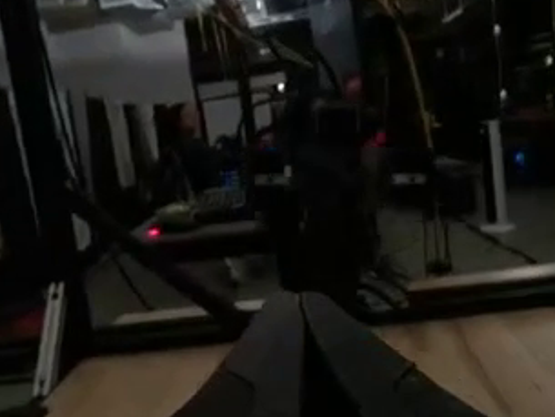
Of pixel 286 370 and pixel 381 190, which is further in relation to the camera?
pixel 381 190

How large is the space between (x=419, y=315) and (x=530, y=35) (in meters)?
5.119

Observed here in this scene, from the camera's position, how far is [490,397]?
0.548 meters

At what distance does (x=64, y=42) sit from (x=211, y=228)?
15.213 ft

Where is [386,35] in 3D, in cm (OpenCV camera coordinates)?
(27.3, -43.5, 152.0)

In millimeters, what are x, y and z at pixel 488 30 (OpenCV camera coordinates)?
(1826, -1548, 5277)

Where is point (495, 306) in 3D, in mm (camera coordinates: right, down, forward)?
(277, 126, 771)

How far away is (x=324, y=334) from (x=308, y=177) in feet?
1.549

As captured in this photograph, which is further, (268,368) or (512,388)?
(512,388)

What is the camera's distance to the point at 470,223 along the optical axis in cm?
521.6

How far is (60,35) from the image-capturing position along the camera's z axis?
209.01 inches

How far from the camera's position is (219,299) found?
2.593ft

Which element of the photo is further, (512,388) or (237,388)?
(512,388)

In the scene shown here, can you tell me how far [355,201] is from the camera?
567 millimetres

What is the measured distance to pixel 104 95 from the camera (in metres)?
5.318

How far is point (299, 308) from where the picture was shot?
9.8cm

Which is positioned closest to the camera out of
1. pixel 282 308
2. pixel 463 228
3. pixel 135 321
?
pixel 282 308

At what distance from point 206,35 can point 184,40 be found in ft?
0.658

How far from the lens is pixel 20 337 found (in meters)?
0.799

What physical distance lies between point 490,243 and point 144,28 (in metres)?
3.431

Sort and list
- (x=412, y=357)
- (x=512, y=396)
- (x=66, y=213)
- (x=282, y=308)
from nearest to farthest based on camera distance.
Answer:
1. (x=282, y=308)
2. (x=512, y=396)
3. (x=412, y=357)
4. (x=66, y=213)

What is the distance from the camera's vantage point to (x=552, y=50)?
5178 mm

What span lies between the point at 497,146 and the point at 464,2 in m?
1.309
